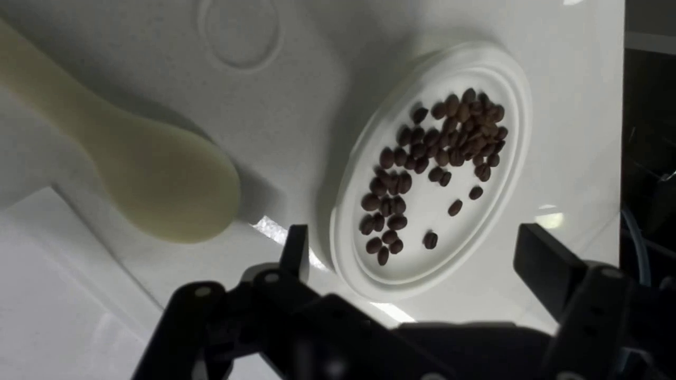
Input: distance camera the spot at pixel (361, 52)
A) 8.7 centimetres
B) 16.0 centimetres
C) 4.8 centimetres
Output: B
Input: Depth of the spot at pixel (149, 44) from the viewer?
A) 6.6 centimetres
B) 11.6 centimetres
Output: B
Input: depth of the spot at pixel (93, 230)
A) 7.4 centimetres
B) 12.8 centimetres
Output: B
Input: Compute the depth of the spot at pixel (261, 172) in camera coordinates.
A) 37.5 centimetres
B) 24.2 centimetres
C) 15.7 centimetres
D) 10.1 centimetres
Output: C
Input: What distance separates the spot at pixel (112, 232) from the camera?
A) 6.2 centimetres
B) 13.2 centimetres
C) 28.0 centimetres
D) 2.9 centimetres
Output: B
